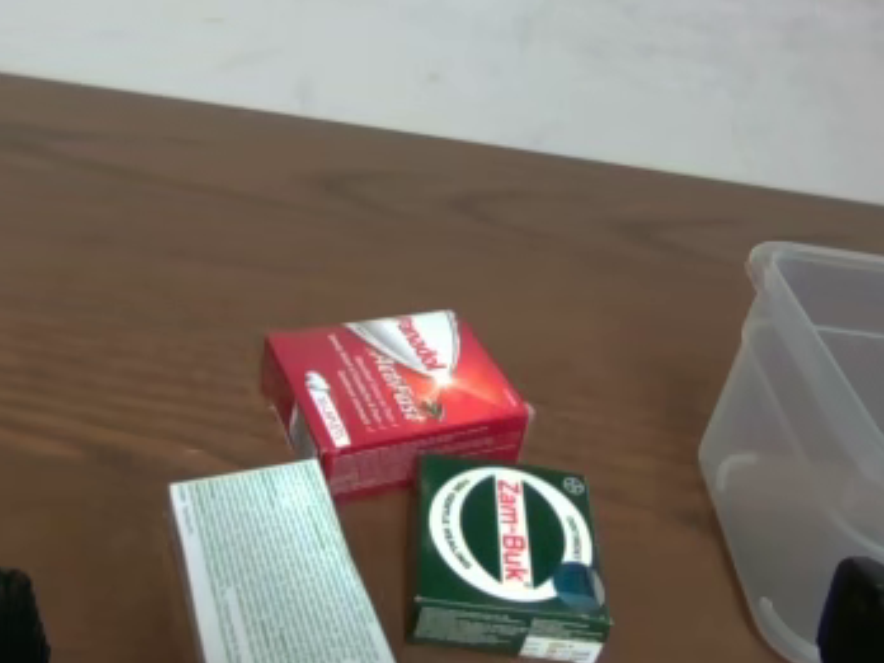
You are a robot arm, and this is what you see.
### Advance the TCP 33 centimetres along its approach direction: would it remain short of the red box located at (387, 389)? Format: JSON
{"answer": false}

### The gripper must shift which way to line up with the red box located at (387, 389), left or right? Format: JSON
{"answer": "left"}

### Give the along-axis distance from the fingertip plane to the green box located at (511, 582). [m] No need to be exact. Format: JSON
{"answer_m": 0.13}

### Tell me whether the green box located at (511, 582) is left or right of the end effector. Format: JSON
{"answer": "right"}

